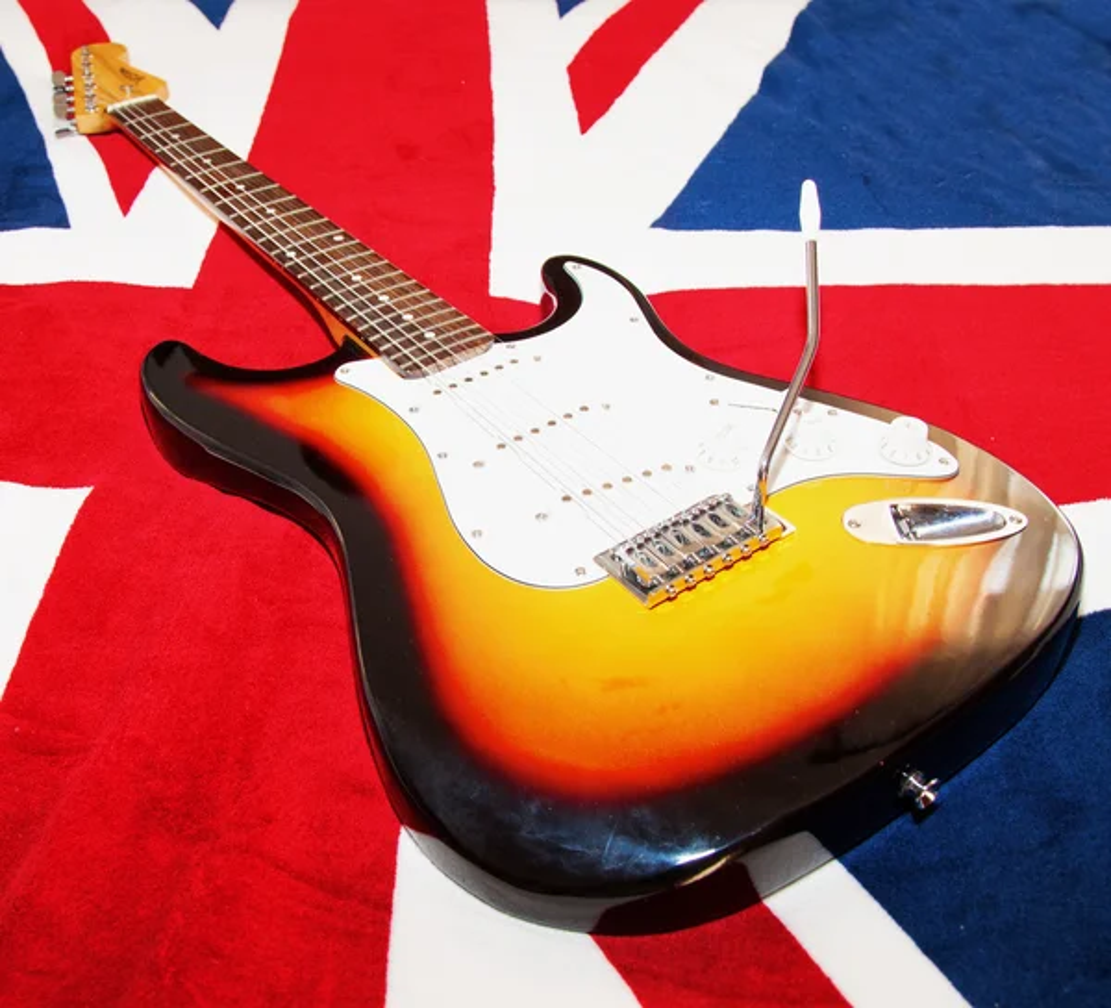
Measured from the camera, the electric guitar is 82.1 centimetres away.
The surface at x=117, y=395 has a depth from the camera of 107.5 centimetres.
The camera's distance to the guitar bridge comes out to 82.2 centimetres.
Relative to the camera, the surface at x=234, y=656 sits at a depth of 90.2 centimetres.
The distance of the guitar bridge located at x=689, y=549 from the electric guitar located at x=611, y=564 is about 3.9 centimetres.
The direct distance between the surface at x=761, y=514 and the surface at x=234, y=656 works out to 29.4 centimetres.
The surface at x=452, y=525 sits 85.9 centimetres from the camera.
